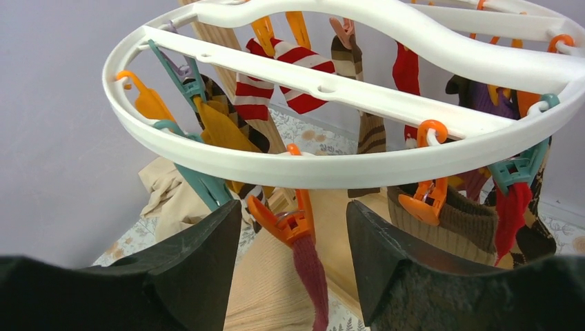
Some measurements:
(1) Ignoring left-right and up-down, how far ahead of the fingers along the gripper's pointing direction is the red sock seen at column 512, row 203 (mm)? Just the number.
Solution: 11
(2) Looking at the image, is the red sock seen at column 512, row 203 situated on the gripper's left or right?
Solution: right
